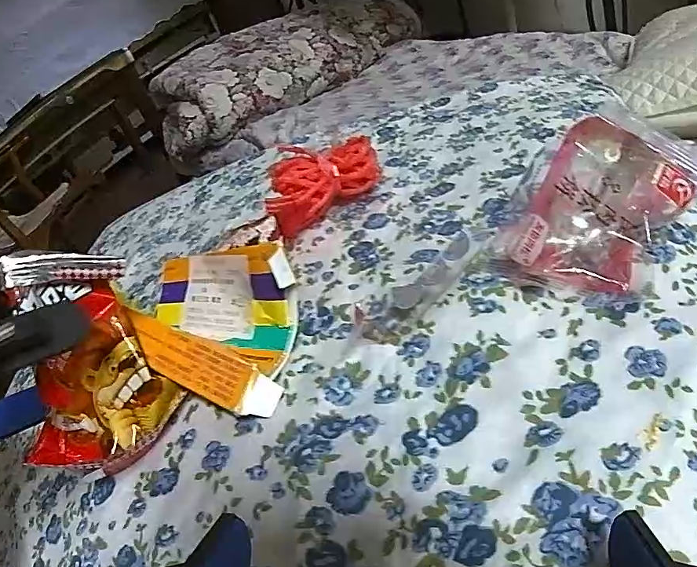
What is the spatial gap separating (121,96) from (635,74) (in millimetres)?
1876

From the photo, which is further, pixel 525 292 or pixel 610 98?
pixel 610 98

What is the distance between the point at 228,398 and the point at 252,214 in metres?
0.175

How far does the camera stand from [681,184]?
15.4 cm

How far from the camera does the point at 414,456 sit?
0.146 meters

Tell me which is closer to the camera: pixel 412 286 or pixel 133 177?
pixel 412 286

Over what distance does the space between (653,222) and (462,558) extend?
5.86 inches

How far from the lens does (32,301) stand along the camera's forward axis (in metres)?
0.167

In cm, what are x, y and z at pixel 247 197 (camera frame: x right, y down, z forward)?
(-7.8, -6.8, 36.7)

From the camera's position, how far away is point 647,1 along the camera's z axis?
0.986 metres

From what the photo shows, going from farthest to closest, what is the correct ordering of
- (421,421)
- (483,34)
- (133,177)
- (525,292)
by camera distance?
1. (133,177)
2. (483,34)
3. (525,292)
4. (421,421)

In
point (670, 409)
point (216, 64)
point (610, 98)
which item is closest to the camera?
point (670, 409)

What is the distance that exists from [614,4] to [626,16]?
0.052 meters

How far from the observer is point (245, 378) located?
0.186 m

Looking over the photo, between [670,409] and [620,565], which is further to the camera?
[670,409]

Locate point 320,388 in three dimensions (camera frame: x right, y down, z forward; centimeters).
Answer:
(-1.1, 4.0, 18.4)

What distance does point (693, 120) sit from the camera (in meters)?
0.400

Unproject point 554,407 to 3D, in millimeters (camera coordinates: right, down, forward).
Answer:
(65, 38, 139)

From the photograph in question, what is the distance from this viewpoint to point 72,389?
184 mm

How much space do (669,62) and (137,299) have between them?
1.907 feet

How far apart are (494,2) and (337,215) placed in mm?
1535

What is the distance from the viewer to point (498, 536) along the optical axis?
0.115m

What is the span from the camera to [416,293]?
0.205 meters
